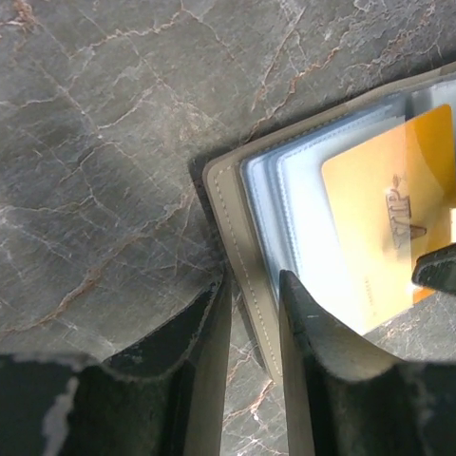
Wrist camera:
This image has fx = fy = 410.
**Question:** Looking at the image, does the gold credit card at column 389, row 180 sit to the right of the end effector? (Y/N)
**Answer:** Y

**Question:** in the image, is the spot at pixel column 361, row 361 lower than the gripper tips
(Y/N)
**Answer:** Y

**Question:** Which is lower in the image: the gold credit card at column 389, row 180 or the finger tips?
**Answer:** the finger tips

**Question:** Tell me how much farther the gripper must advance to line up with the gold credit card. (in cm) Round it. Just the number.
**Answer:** 3

